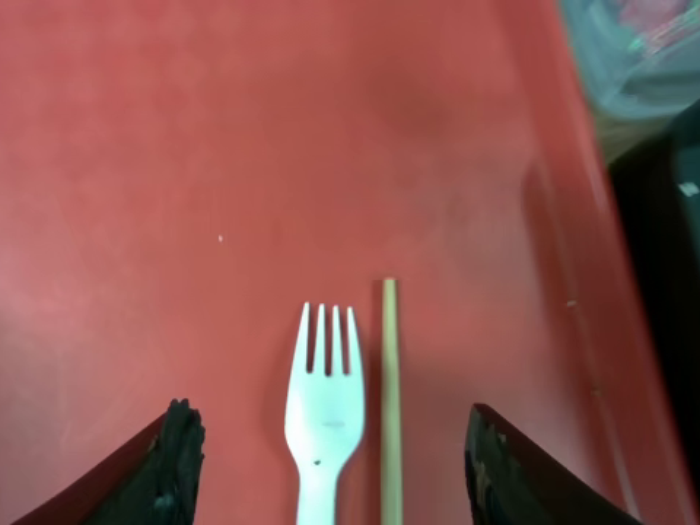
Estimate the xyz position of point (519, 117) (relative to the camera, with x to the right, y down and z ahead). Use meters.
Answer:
(0.068, -0.058, 0.190)

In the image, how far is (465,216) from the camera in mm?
180

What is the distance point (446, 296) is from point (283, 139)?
8.2 centimetres

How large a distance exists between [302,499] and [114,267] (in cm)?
9.7

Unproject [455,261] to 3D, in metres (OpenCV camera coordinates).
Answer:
(0.039, 0.000, 0.177)

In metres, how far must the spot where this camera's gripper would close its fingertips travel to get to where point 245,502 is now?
0.078

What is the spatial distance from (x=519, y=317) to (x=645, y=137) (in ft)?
0.290

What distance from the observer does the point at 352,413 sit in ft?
0.514

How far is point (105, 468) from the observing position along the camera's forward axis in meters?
0.067

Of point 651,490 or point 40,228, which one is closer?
point 40,228

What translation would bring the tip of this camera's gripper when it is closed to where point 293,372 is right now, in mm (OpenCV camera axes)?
(-15, 3, 61)

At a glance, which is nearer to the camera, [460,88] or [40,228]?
[40,228]

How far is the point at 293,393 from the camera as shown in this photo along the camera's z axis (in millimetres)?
155

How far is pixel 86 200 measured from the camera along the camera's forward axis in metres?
0.153

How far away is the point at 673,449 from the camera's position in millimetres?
168

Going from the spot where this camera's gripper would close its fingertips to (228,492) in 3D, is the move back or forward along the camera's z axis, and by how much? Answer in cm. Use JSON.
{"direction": "forward", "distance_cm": 5.6}

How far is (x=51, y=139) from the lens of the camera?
0.153 m

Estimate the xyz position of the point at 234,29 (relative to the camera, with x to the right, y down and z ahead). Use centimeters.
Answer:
(-4.2, -8.5, 17.0)

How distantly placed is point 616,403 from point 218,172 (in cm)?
16.9

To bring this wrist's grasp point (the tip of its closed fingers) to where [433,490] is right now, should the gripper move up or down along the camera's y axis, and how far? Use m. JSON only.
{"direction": "down", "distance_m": 0.046}

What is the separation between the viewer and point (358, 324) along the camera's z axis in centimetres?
16.7

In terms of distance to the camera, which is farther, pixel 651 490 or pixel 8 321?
pixel 651 490

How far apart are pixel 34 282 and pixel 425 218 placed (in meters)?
0.134

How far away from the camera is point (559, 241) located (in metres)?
0.185

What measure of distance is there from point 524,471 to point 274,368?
4.11 inches
